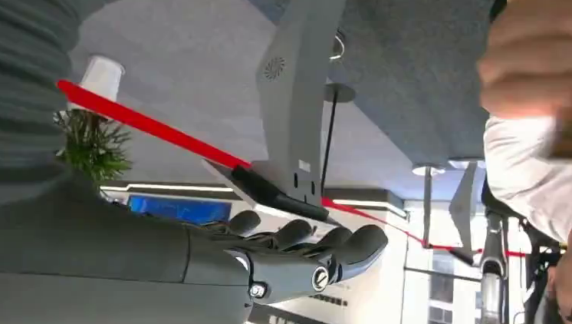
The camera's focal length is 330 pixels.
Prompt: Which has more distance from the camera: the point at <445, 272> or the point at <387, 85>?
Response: The point at <445, 272>

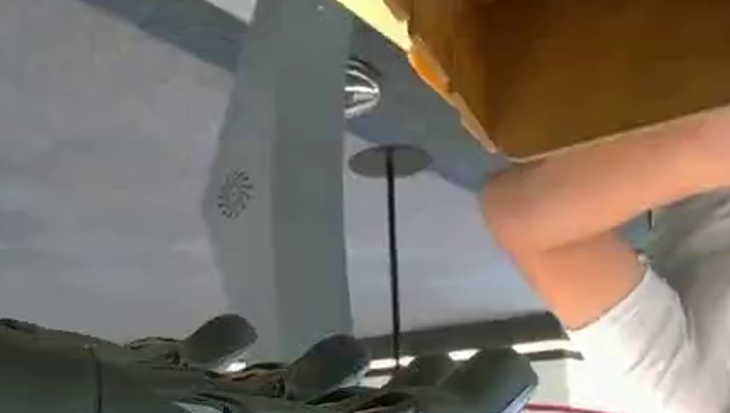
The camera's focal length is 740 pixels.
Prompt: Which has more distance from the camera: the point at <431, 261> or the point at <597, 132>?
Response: The point at <431, 261>

